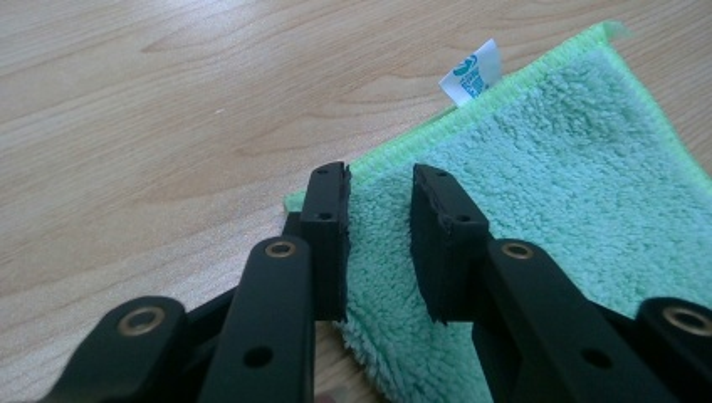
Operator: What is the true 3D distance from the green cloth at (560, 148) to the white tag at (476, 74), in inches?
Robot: around 1.4 inches
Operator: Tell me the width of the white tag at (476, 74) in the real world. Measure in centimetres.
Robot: around 1.1 centimetres
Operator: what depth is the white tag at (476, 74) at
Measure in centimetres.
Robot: around 11.7 centimetres
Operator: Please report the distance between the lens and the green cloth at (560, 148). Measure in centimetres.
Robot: around 11.3 centimetres
